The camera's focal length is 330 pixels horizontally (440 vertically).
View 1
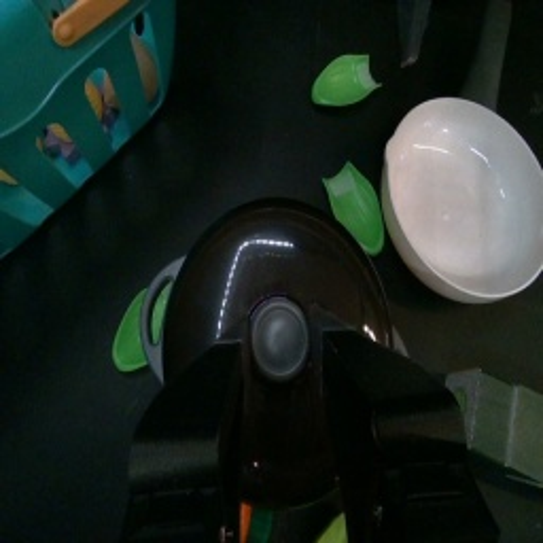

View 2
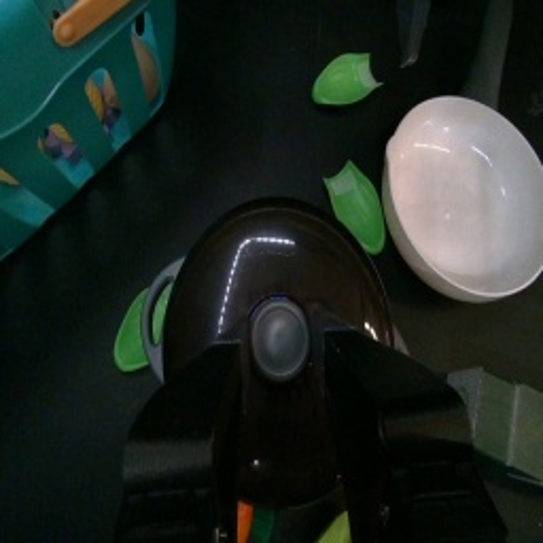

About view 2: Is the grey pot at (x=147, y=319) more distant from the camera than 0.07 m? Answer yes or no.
yes
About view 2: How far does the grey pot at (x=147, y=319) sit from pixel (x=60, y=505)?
approx. 0.109 m
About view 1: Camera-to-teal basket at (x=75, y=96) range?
approx. 0.165 m
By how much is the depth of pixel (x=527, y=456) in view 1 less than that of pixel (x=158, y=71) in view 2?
0.048 m
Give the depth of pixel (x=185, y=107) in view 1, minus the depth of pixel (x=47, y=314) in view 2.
0.037 m
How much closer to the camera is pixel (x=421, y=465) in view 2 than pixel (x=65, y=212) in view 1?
0.159 m
